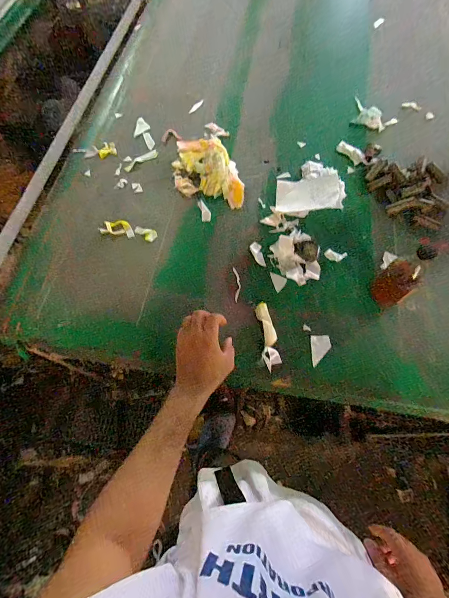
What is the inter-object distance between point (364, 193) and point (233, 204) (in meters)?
0.332

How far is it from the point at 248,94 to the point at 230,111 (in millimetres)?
95

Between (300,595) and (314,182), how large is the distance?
758mm

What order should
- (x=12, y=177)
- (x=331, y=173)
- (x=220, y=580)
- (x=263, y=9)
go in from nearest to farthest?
(x=220, y=580) → (x=331, y=173) → (x=263, y=9) → (x=12, y=177)

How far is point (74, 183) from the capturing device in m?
0.805

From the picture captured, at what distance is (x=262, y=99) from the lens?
0.936 meters

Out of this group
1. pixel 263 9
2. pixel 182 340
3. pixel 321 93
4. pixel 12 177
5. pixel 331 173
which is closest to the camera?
pixel 182 340

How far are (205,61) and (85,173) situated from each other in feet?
1.785

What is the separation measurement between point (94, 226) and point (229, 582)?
0.731m

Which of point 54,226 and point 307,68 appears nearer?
point 54,226

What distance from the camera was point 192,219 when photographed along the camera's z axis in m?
0.759

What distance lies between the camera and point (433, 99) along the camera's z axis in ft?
2.859

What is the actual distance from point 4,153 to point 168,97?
1.096 meters

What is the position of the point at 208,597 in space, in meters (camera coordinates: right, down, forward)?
(-0.011, 0.194, 0.202)

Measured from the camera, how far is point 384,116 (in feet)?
2.894

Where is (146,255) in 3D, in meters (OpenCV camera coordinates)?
(-0.182, -0.103, 0.725)

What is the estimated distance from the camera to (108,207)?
0.775 meters

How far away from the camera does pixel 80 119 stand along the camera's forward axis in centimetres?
89.1

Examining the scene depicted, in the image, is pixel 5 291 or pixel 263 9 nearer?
pixel 5 291

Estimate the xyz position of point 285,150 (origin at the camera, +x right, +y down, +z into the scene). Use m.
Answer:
(0.169, -0.410, 0.859)

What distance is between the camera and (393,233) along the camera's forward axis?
739 millimetres

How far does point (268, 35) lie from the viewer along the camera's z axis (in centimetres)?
103.6

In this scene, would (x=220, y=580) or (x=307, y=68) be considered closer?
(x=220, y=580)
